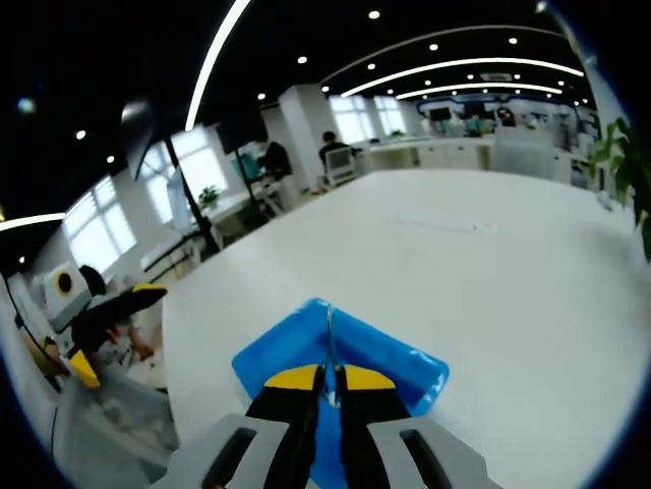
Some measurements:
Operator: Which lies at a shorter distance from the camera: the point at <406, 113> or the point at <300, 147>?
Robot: point at <300, 147>
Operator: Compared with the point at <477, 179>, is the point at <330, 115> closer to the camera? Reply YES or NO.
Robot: NO.
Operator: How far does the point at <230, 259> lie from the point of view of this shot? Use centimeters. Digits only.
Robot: 60.4
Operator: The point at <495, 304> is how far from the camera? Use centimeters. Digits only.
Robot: 20.6
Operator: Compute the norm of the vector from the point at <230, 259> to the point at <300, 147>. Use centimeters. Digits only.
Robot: 369.7
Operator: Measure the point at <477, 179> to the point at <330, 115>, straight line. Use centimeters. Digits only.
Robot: 372.9
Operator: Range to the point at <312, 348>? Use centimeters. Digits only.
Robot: 24.3
